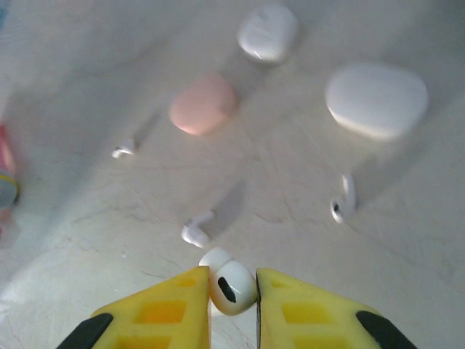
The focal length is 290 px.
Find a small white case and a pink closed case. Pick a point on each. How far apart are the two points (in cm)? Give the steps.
Small white case: pixel (268, 33), depth ~ 23.0 cm
Pink closed case: pixel (204, 104), depth ~ 23.9 cm
Gap across the image ~ 7.6 cm
Depth gap = 23.9 - 23.0 = 0.9 cm
Straight-line distance = sqrt(gap across the image**2 + depth gap**2) = sqrt(7.6**2 + 0.9**2) = 7.7 cm
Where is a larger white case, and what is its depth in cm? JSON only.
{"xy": [375, 98], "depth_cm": 17.4}
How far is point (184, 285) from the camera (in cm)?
7.8
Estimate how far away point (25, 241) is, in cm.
36.2
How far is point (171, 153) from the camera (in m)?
0.277
